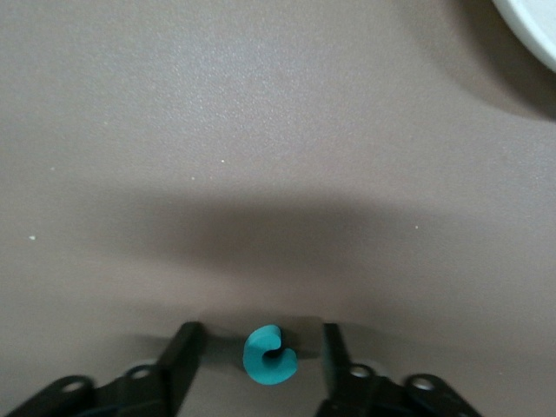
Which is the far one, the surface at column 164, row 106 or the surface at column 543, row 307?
the surface at column 543, row 307
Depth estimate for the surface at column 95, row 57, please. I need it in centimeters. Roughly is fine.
~13 cm
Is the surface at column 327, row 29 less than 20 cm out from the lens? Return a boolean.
true
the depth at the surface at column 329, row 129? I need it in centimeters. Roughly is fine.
~14 cm
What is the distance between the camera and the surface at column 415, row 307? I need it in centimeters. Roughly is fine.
~16 cm
